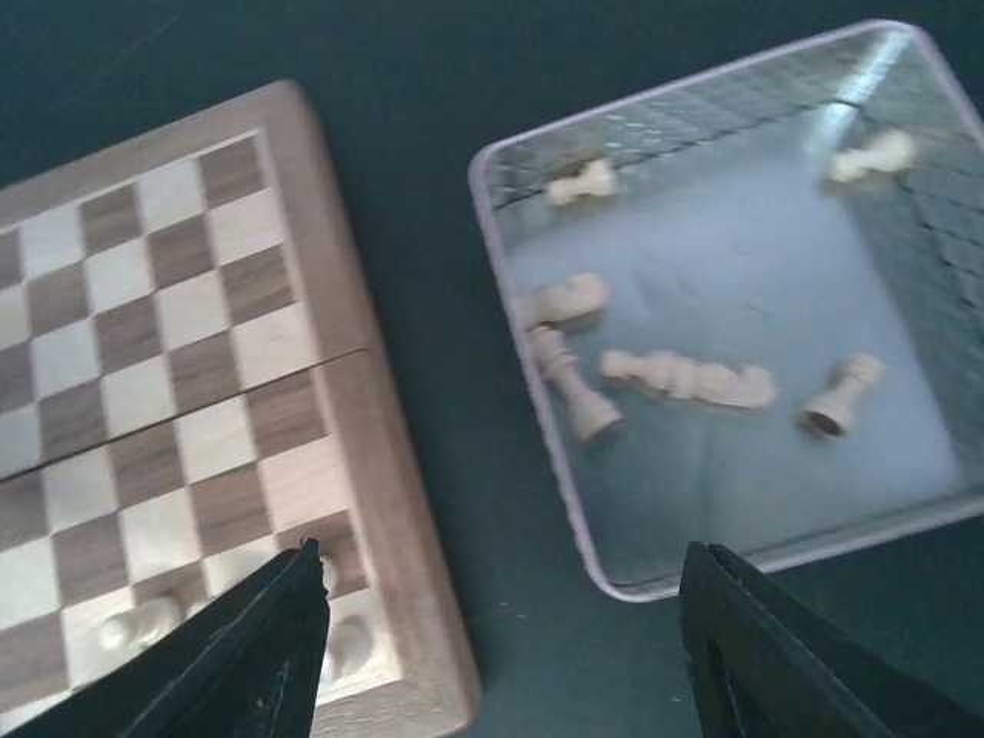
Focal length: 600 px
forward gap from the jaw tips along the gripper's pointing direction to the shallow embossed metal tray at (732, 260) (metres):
0.177
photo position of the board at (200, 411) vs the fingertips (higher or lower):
higher
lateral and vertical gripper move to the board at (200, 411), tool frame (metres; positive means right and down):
[-0.122, 0.050]
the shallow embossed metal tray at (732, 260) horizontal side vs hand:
right
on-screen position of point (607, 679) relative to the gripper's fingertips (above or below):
below
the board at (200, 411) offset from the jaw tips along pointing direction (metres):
0.139
